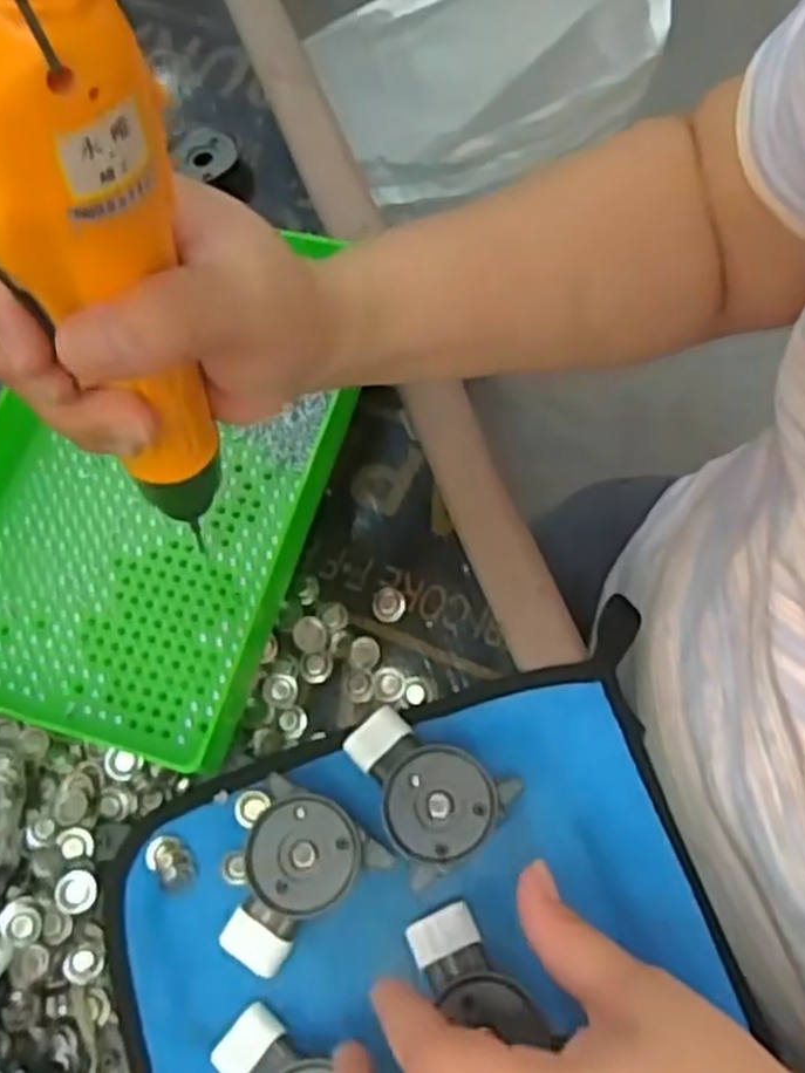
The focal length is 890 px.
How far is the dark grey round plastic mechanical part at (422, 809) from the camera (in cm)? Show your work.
Edge pixels: (375, 711), (477, 848)
Physical size ~ 6.7 cm
Size in the image = sqrt((477 - 375)**2 + (848 - 711)**2) = 171 px
Distance from the camera = focal length * physical size / size in the image = 890 * 6.7 / 171 = 34.9 cm
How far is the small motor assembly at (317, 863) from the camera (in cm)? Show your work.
Edge pixels: (344, 810), (219, 945)
Physical size ~ 7.0 cm
Size in the image = sqrt((344 - 219)**2 + (945 - 810)**2) = 184 px
Distance from the camera = focal length * physical size / size in the image = 890 * 7.0 / 184 = 33.9 cm
